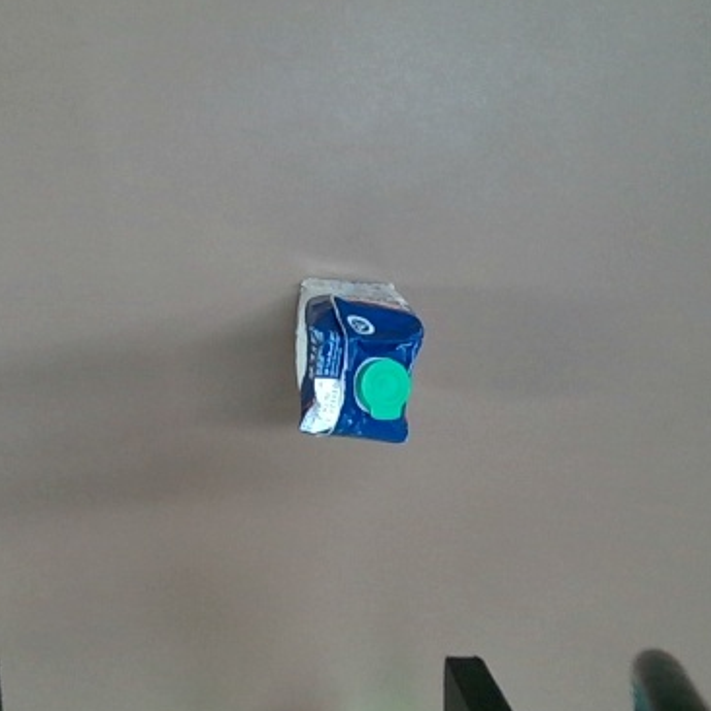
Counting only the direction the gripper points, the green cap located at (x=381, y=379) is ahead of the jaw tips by 273 millimetres.
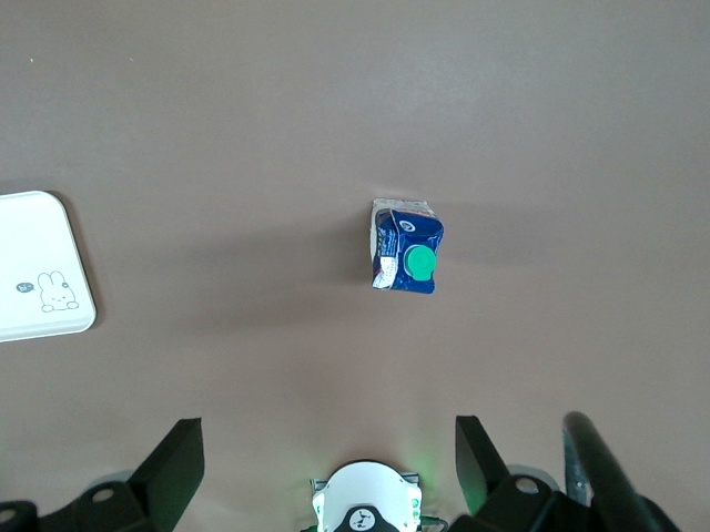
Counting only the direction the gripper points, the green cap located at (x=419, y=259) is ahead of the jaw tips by 268 millimetres.
